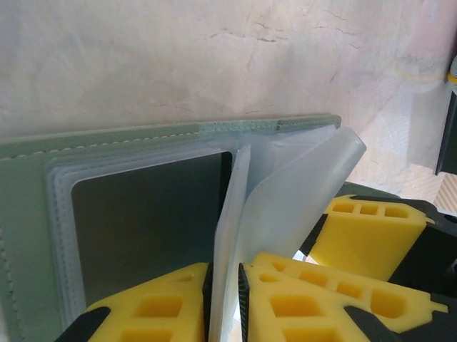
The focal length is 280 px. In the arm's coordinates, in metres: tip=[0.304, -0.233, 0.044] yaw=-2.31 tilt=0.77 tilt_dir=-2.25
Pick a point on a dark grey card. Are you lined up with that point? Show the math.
Dark grey card: pixel (150, 228)
Going straight down, the gripper lands at: (186, 247)
Error right in the picture ≈ -0.013 m
Error up in the picture ≈ 0.014 m
Picture right, in the arm's axes = (cos(yaw), sin(yaw)) = (cos(-2.31), sin(-2.31)) = (-0.674, -0.739)
Picture up, in the arm's axes = (-sin(yaw), cos(yaw)) = (0.739, -0.674)
Move = error right * picture right + error up * picture up = -0.013 * (-0.674, -0.739) + 0.014 * (0.739, -0.674) = (0.019, 0.000) m
New position = tip + move = (0.304, -0.233) + (0.019, 0.000) = (0.323, -0.233) m
Length of the move = sqrt(0.019^2 + 0.000^2) = 0.019 m
Lined up (within 0.02 m)? 0.019 < 0.02, so yes
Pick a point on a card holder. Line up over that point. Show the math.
Card holder: pixel (28, 214)
Going straight down, the gripper lands at: (186, 247)
Error right in the picture ≈ -0.043 m
Error up in the picture ≈ 0.032 m
Picture right, in the arm's axes = (cos(yaw), sin(yaw)) = (cos(-2.31), sin(-2.31)) = (-0.674, -0.739)
Picture up, in the arm's axes = (-sin(yaw), cos(yaw)) = (0.739, -0.674)
Move = error right * picture right + error up * picture up = -0.043 * (-0.674, -0.739) + 0.032 * (0.739, -0.674) = (0.053, 0.010) m
New position = tip + move = (0.304, -0.233) + (0.053, 0.010) = (0.357, -0.223) m
Length of the move = sqrt(0.053^2 + 0.010^2) = 0.054 m
Lined up to begin with (within 0.02 m)? 0.054 >= 0.02, so no
